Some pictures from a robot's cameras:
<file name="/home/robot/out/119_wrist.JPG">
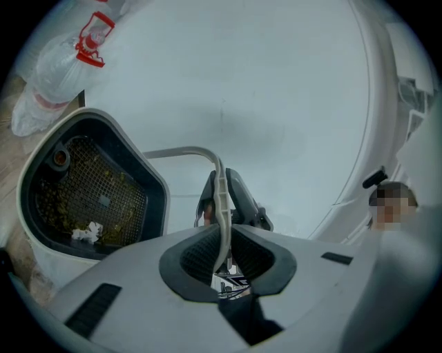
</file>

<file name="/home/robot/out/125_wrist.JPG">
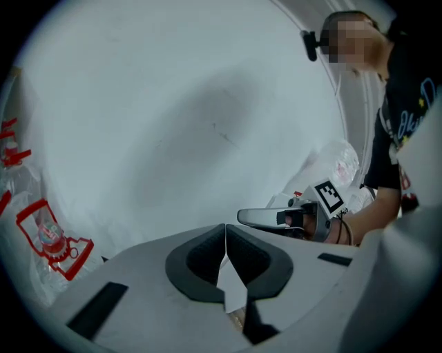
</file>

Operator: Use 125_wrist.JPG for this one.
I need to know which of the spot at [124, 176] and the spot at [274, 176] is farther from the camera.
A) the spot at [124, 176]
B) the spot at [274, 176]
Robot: B)
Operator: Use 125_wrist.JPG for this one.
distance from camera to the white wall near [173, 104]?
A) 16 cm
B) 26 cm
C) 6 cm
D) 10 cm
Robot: B)
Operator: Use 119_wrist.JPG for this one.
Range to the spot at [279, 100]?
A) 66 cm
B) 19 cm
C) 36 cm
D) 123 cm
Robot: C)
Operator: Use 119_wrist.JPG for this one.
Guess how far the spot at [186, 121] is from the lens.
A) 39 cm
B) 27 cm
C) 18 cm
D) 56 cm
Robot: A)
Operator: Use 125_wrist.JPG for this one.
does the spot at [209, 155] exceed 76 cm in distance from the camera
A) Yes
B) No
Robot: B)
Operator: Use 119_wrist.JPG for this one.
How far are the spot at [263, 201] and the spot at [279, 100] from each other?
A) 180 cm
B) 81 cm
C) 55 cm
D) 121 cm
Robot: C)
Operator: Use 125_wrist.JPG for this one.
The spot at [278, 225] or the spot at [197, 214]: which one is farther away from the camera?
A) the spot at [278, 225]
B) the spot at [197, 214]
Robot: B)
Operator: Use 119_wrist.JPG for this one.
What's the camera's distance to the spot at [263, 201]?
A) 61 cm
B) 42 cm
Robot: A)
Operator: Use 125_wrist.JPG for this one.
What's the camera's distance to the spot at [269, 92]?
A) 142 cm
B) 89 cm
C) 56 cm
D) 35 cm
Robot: D)
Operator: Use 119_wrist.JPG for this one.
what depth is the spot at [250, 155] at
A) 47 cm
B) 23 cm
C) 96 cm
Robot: A)
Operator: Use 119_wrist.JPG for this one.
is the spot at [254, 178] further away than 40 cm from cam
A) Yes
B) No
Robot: A)
